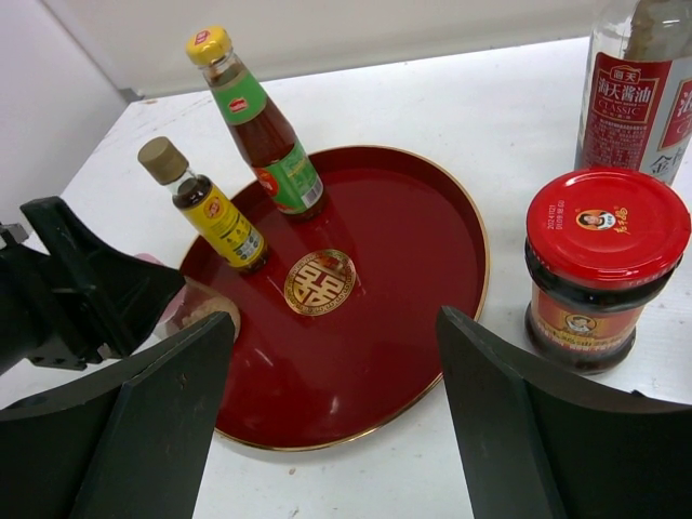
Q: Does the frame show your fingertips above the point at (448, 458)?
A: yep
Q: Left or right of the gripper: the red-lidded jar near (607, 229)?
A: right
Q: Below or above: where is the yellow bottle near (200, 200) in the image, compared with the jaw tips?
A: above
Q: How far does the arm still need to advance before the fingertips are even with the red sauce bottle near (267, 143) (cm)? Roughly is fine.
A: 23cm
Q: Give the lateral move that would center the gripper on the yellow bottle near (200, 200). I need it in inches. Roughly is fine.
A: 5in to the left
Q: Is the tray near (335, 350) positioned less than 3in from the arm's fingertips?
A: nope
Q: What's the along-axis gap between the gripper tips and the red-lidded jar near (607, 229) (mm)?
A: 51mm
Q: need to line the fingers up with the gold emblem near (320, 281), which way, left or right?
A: left
